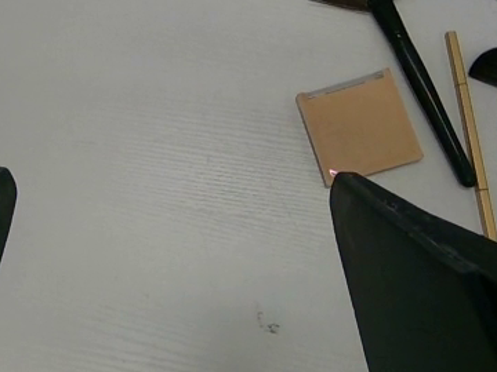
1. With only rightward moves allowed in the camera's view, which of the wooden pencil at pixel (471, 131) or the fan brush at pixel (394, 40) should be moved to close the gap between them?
The fan brush
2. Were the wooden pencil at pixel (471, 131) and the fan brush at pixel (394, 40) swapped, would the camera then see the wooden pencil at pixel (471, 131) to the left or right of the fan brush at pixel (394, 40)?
Left
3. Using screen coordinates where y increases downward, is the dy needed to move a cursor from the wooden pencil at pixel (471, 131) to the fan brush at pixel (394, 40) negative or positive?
Negative
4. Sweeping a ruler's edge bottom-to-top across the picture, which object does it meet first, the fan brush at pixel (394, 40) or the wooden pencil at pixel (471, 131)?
The wooden pencil
